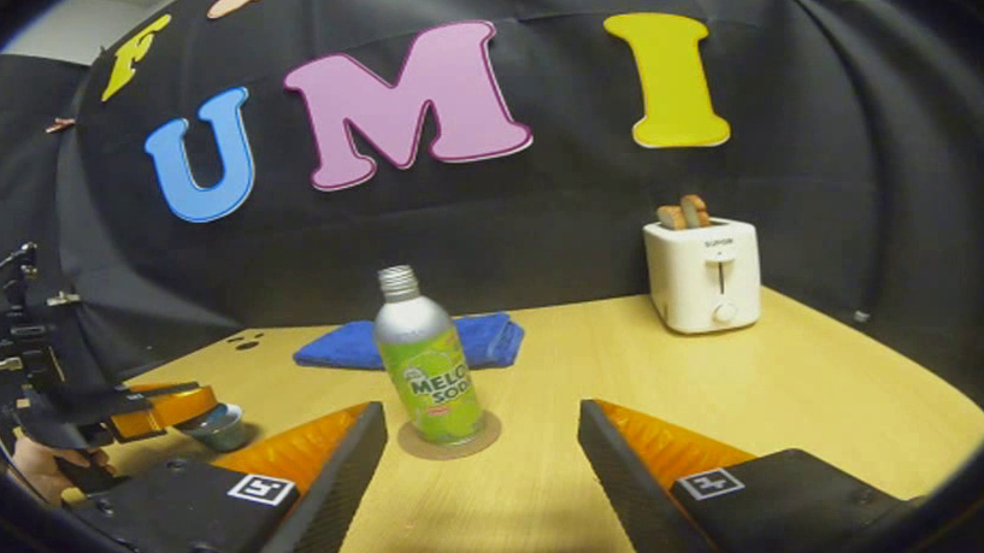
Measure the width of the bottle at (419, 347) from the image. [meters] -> Approximately 0.064m.
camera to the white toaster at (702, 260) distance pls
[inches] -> It's roughly 17.5in from the lens.
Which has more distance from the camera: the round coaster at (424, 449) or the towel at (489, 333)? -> The towel, I'd say.
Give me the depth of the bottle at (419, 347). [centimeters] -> I'd say 30.4cm.
